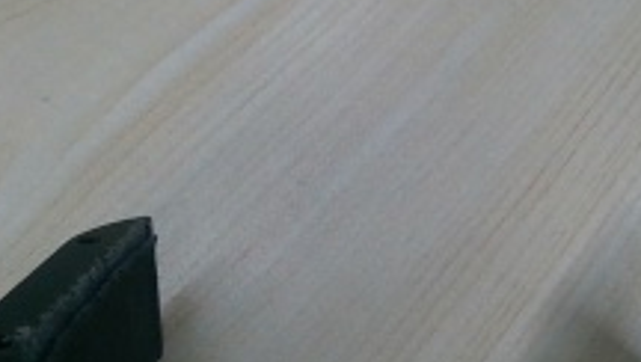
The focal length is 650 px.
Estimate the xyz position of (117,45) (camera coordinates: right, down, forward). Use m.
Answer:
(-0.041, -0.027, 0.134)

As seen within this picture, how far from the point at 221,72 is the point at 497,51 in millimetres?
56

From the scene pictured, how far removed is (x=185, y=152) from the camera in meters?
0.12

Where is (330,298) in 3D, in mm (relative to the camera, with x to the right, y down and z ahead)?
(2, 20, 107)

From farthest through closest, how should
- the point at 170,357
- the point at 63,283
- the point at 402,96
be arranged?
the point at 402,96, the point at 170,357, the point at 63,283

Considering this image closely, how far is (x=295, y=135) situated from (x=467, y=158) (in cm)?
3.3

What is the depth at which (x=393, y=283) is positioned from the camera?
0.356 feet

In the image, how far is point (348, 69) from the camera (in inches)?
5.12

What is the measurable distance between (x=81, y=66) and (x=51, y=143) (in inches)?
0.72

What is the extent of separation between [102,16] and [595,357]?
0.379 feet

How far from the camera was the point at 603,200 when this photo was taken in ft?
0.38

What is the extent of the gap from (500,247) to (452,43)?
0.05m

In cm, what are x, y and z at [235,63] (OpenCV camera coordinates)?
(-1.7, -2.3, 13.1)

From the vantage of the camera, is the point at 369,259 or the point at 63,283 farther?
the point at 369,259

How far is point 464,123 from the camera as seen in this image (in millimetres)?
124

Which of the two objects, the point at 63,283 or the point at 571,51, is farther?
the point at 571,51

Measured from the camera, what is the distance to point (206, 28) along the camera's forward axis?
5.35 inches

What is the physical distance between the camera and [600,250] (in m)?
0.11

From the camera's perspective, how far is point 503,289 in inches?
4.24

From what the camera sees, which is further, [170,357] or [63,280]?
[170,357]

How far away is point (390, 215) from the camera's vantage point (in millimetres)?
115

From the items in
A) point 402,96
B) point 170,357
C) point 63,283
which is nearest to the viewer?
point 63,283

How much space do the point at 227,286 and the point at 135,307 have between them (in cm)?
2.8
